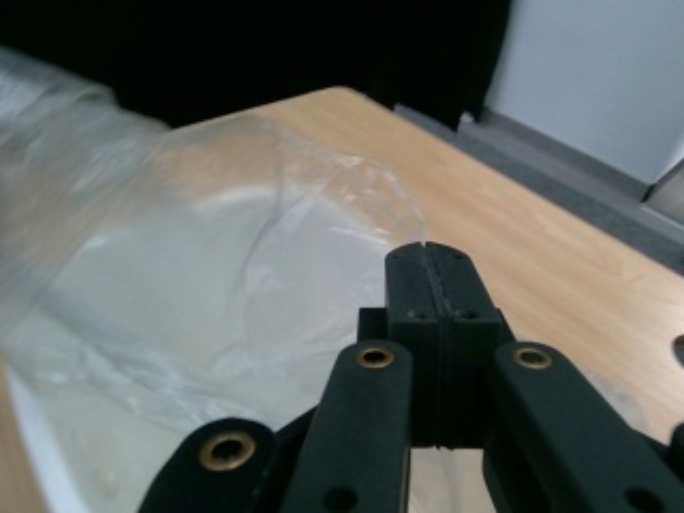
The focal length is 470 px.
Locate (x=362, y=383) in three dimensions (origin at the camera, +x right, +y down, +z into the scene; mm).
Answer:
(3, 18, 64)

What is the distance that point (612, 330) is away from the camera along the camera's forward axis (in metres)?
0.356

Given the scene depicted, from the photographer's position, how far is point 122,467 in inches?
10.06

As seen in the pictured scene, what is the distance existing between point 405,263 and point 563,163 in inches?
73.97

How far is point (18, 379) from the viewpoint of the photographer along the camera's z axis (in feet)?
1.009

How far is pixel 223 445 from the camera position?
0.187ft

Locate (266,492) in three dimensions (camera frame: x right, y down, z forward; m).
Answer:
(-0.008, 0.026, 0.051)

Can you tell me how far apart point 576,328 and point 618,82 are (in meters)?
1.499

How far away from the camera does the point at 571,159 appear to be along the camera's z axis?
1.712 meters

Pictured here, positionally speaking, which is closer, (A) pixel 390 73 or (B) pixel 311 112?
(B) pixel 311 112

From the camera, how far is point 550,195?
1596 millimetres

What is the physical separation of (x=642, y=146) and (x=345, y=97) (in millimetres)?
1375

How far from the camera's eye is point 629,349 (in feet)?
1.122

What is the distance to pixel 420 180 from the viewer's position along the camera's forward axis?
502 mm

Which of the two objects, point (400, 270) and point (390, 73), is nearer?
point (400, 270)

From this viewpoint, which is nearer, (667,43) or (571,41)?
(667,43)

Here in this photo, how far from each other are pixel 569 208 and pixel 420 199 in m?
1.284

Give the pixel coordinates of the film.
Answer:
(167, 281)
